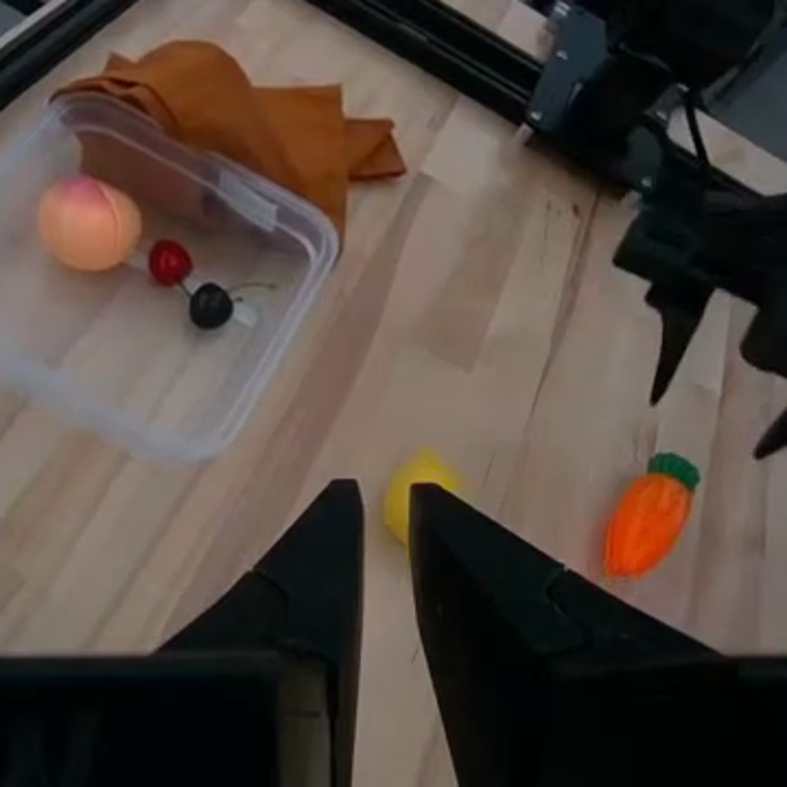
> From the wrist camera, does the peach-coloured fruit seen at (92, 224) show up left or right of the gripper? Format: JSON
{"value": "left"}
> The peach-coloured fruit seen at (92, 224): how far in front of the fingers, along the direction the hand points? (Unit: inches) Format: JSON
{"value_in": 11.0}
